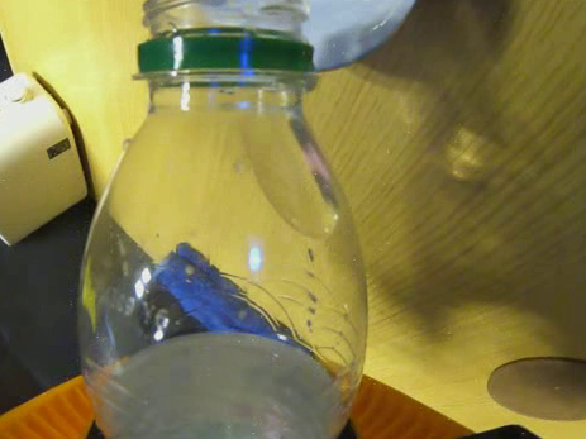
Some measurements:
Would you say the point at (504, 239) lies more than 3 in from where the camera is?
Yes
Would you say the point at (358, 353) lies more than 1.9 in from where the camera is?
Yes
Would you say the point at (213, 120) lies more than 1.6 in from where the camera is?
Yes
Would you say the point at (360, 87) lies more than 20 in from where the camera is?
No
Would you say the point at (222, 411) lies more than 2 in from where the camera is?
Yes
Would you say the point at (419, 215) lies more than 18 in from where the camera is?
No
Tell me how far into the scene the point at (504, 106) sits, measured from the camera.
5.1 in
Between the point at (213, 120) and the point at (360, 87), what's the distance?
4.4 in
